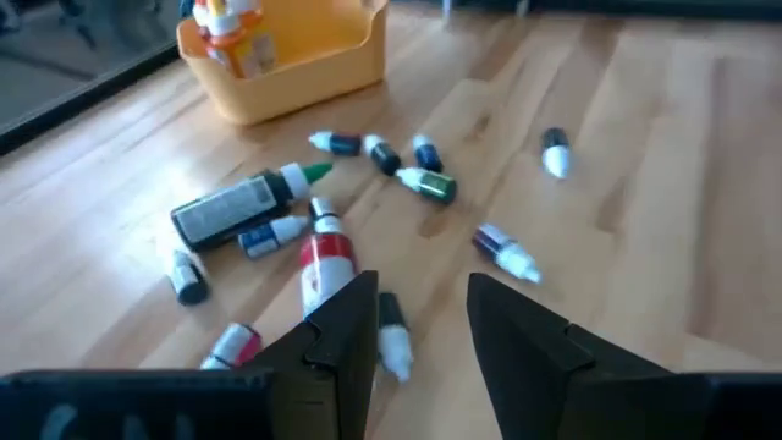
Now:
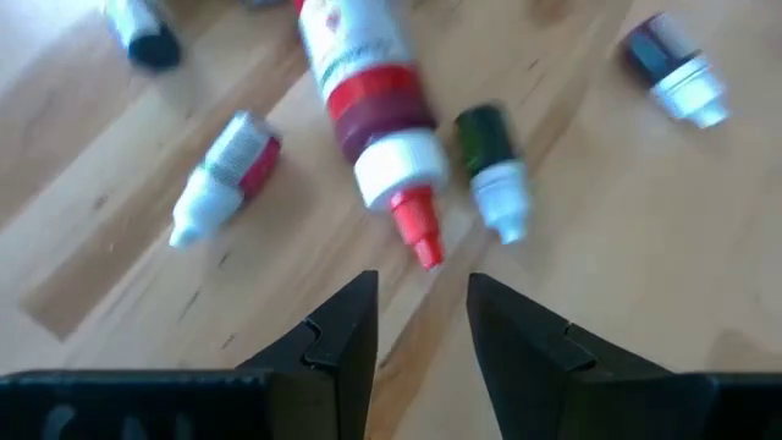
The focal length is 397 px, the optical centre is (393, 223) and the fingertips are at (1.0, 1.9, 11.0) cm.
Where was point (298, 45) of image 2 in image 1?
[279, 275]
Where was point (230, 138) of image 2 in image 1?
[227, 337]
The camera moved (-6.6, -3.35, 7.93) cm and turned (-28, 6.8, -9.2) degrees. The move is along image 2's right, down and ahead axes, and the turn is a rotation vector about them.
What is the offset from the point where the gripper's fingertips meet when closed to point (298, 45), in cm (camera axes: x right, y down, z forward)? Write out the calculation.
In image 1: (279, 275)
Lens distortion: small
Corrected for the turn = (279, 275) rotated by (28, -6.8, 9.2) degrees = (224, 46)
Parallax in x = 224 − 298 = -74 px
Pixels from centre = 224 − 393 = -169 px
Depth = (focal length × move right − pixels from centre × move ahead) / parallax = (397 × (-6.6) − (-169) × 7.93) / (-74) = (-2620.2 − (-1340.17)) / (-74) = -1280.03 / (-74) = 17.3 cm
Right of the camera = (x − centre x) × depth / focal length = (298 − 393) × 17.3 / 397 = -4.1 cm
Down from the camera = (y − centre y) × depth / focal length = (45 − 223) × 17.3 / 397 = -7.8 cm
From the fingertips = (right, down, depth) − fingertips = (-4.1, -7.8, 17.3) − (1.0, 1.9, 11.0) = (-5.1, -9.7, 6.3) cm
Between the fingers? no
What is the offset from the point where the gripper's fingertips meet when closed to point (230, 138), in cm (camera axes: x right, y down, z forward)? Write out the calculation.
In image 1: (227, 337)
Lens distortion: small
Corrected for the turn = (227, 337) rotated by (28, -6.8, 9.2) degrees = (167, 106)
Parallax in x = 167 − 230 = -63 px
Pixels from centre = 167 − 393 = -226 px
Depth = (focal length × move right − pixels from centre × move ahead) / parallax = (397 × (-6.6) − (-226) × 7.93) / (-63) = (-2620.2 − (-1792.18)) / (-63) = -828.02 / (-63) = 13.1 cm
Right of the camera = (x − centre x) × depth / focal length = (230 − 393) × 13.1 / 397 = -5.4 cm
Down from the camera = (y − centre y) × depth / focal length = (138 − 223) × 13.1 / 397 = -2.8 cm
From the fingertips = (right, down, depth) − fingertips = (-5.4, -2.8, 13.1) − (1.0, 1.9, 11.0) = (-6.4, -4.7, 2.1) cm
Between the fingers? no
